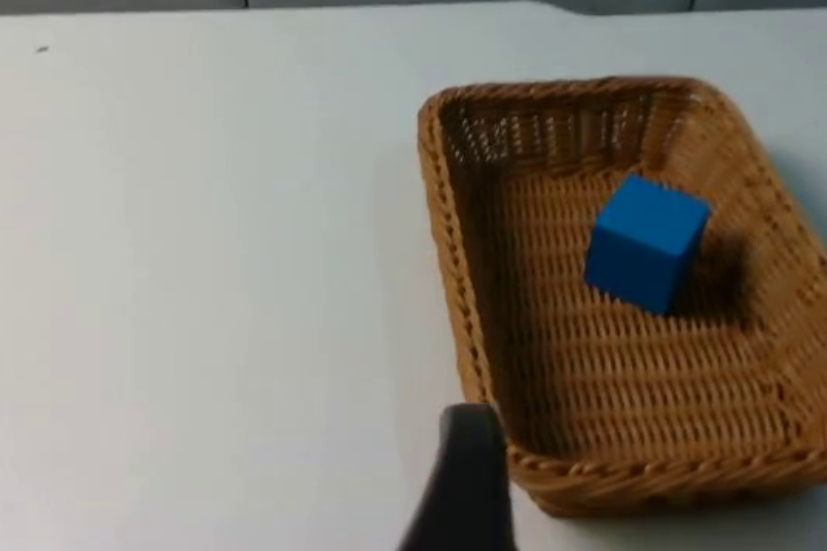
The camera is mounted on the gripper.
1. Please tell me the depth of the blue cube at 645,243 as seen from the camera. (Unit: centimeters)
Roughly 50.8 cm from the viewpoint.
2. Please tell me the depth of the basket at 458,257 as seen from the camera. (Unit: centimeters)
Roughly 50.0 cm from the viewpoint.
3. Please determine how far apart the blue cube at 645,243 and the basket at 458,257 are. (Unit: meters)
0.101 m
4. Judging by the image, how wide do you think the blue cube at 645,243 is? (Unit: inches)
It measures about 2.1 in.
